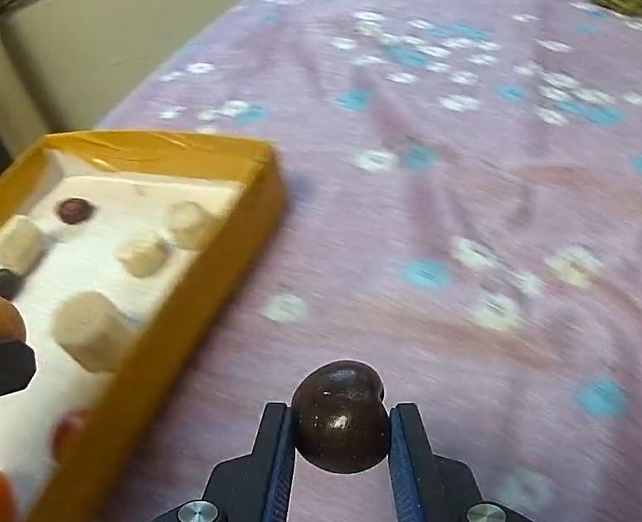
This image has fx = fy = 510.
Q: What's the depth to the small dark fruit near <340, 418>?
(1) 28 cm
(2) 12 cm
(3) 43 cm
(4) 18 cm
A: 2
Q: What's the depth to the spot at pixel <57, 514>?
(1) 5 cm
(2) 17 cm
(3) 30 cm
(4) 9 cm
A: 2
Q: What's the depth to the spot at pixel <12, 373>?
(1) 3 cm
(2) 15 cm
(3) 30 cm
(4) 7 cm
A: 2
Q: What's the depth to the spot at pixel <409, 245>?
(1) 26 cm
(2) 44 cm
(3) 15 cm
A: 1
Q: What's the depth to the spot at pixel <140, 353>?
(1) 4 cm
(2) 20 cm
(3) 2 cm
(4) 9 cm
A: 2
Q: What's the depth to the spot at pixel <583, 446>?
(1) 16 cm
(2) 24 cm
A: 1
